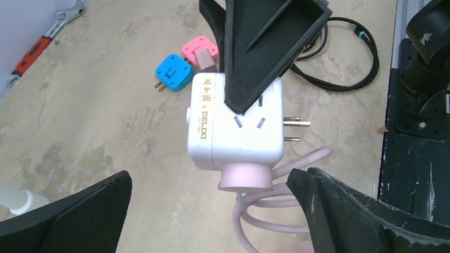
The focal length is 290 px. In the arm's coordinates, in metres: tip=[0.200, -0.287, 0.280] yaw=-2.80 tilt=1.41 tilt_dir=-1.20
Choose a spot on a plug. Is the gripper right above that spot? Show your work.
Plug: pixel (175, 71)
Spot straight below the gripper: (227, 189)
Gap right in the image: about -0.132 m
Gap up in the image: about 0.305 m
Image right, in the arm's axes = (cos(yaw), sin(yaw)) = (cos(-2.80), sin(-2.80)) = (-0.942, -0.335)
Image up, in the arm's axes = (-sin(yaw), cos(yaw)) = (0.335, -0.942)
Move = gap right * image right + gap up * image up = -0.132 * (-0.942, -0.335) + 0.305 * (0.335, -0.942) = (0.227, -0.243) m
Target = tip + move = (0.200, -0.287) + (0.227, -0.243) = (0.427, -0.530) m
Length of the move = sqrt(0.227^2 + (-0.243)^2) = 0.333 m
Lined up (within 0.02 m)? 0.333 >= 0.02, so no
